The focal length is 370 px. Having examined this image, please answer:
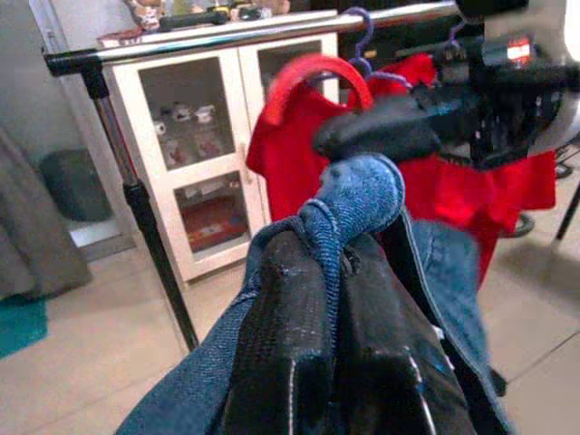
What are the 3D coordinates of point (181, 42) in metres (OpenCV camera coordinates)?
(-0.147, -0.228, 0.474)

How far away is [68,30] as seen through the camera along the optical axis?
1105mm

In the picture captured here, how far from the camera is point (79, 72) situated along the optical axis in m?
0.455

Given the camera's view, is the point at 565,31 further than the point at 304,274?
Yes

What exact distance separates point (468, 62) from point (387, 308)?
178mm

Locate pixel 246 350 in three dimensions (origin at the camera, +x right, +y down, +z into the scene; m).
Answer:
(-0.008, 0.022, 0.061)

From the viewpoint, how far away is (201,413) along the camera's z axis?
3.06 inches

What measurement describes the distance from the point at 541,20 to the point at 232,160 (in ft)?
3.445

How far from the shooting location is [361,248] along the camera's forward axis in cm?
8.1

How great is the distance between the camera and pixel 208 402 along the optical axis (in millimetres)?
76

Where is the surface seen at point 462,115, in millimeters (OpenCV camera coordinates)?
(85, -52, 187)

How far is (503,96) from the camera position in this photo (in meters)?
0.184

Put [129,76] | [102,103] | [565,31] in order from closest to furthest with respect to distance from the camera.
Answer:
[565,31]
[102,103]
[129,76]

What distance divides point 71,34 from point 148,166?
49.5cm

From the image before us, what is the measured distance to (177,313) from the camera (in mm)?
684

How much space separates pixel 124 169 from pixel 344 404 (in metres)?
0.558

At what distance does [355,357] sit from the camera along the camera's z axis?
6.1cm

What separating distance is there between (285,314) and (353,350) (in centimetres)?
1.3

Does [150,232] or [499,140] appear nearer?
[499,140]

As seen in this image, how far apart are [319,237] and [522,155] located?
16.9cm

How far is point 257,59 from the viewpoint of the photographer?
1088mm

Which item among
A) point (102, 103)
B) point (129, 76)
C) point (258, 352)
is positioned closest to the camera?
point (258, 352)

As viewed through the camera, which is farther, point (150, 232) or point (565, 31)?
point (150, 232)
